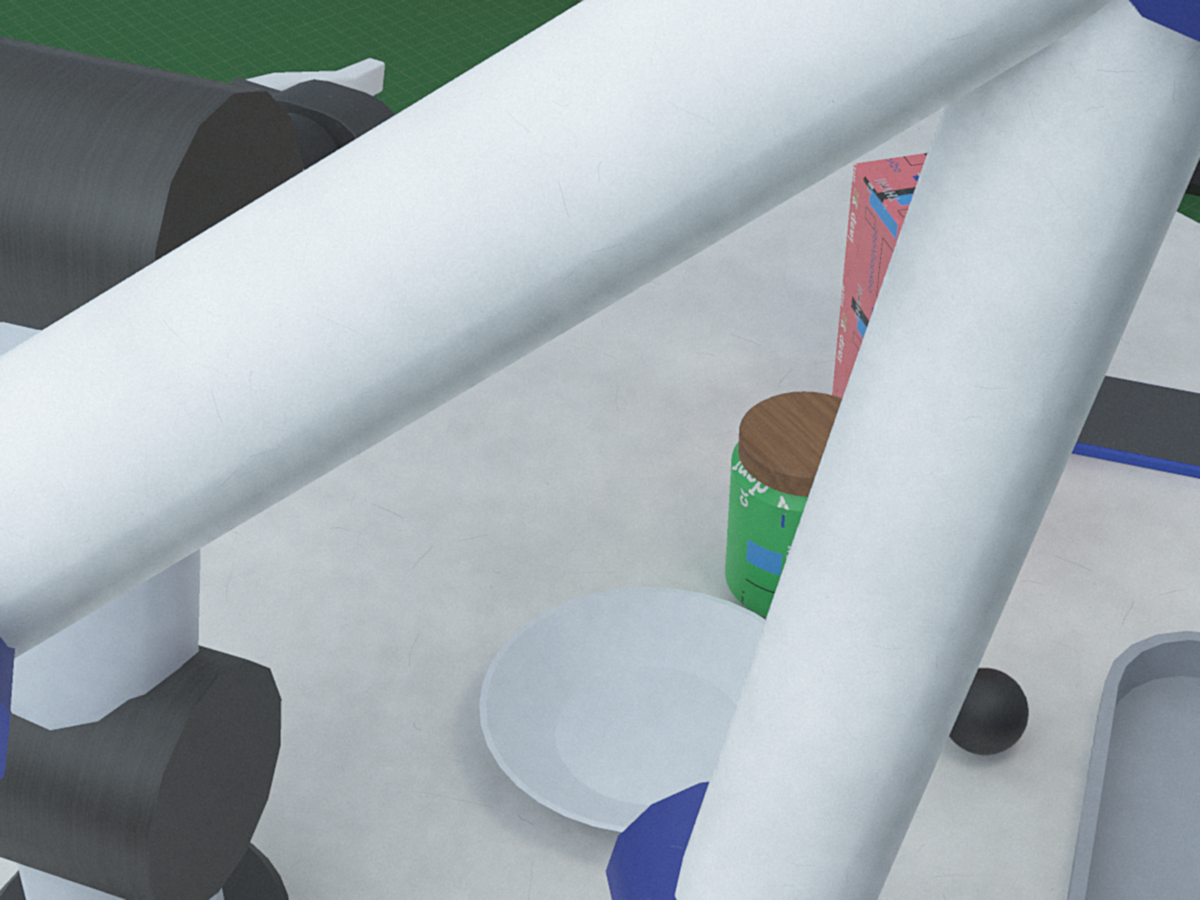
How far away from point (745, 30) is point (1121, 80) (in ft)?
0.280

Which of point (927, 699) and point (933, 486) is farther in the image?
point (927, 699)

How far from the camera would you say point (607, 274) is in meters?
0.431

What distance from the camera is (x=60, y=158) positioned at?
2.080ft

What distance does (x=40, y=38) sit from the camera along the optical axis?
9.168 feet

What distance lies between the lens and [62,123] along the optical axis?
640mm

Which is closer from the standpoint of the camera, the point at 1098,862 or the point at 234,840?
the point at 234,840

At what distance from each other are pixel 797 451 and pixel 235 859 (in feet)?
1.103

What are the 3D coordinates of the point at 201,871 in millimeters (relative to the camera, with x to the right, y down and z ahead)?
(-145, 153, 758)

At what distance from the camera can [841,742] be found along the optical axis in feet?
1.819

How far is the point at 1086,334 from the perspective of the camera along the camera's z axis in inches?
18.92

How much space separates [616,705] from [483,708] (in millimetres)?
67

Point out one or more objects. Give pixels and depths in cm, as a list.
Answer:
- plate [617,699]: 97.9 cm

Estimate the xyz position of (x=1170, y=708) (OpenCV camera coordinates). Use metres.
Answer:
(0.268, 0.121, 0.977)

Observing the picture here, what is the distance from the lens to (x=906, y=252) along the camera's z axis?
492 millimetres

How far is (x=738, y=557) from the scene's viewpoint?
39.95 inches

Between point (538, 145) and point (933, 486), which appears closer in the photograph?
point (538, 145)

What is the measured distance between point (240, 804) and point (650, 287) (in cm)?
55.8
